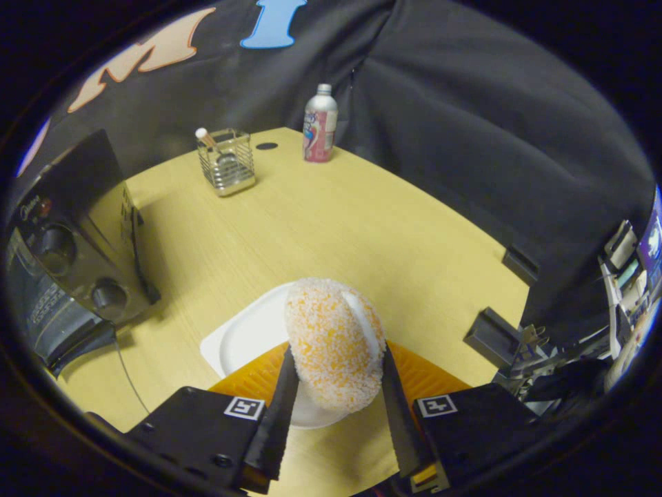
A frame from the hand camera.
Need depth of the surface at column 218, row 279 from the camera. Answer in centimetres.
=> approx. 22.4 cm
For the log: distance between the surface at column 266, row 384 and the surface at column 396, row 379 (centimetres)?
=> approx. 6.1 cm
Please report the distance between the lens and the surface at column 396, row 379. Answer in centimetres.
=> approx. 8.5 cm
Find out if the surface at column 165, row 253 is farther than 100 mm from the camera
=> yep
